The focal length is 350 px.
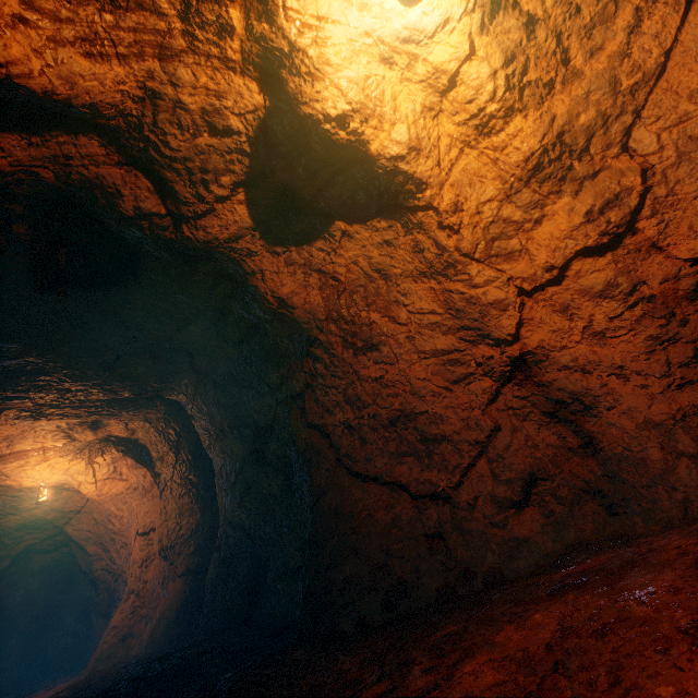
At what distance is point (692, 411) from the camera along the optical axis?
281cm

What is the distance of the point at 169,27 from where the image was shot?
9.26ft

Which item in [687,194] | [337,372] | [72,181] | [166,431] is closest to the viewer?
[687,194]

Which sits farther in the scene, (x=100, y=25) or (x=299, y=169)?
(x=299, y=169)

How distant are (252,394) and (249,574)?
294 cm

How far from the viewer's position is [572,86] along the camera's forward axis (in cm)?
328

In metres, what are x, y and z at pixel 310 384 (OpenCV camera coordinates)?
(-0.59, 0.54, 5.33)

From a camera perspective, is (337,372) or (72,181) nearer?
(72,181)

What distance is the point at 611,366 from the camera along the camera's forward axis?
3.24m

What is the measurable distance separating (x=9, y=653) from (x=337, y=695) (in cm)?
1383

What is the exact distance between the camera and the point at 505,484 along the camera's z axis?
3.51 m

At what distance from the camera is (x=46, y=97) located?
258cm

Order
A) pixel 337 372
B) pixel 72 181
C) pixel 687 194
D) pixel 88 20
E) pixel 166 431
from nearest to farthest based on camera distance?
pixel 88 20, pixel 687 194, pixel 72 181, pixel 337 372, pixel 166 431

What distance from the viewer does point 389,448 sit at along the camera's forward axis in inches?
174

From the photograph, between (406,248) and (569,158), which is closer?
(569,158)

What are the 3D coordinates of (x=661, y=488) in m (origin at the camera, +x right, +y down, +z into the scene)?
(2.48, 1.10, 2.77)

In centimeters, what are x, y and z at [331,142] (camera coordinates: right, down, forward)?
(-18, -205, 347)

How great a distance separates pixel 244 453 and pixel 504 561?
15.4 ft

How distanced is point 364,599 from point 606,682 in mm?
2501

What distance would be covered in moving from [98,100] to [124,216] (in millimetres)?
1296

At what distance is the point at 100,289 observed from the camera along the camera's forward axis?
522 cm

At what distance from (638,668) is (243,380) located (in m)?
6.16

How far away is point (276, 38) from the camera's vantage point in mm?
2928
